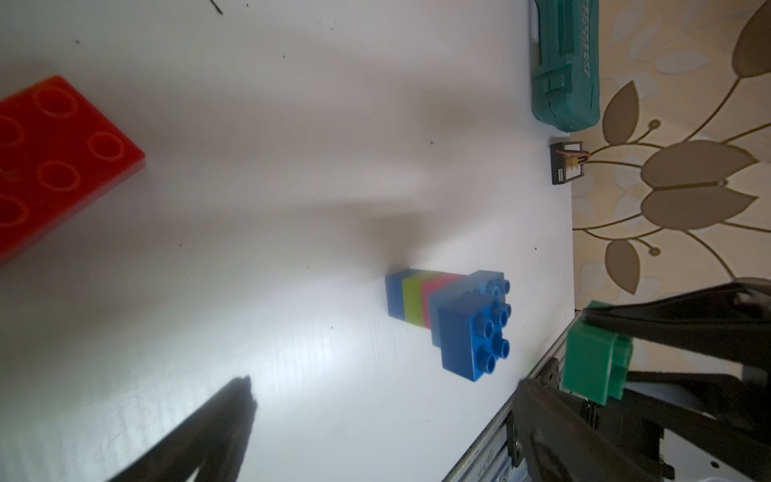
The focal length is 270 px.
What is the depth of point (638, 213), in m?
0.538
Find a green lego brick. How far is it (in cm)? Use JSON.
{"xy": [593, 362], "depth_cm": 14.2}
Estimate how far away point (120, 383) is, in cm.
11.5
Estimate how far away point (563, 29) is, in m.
0.399
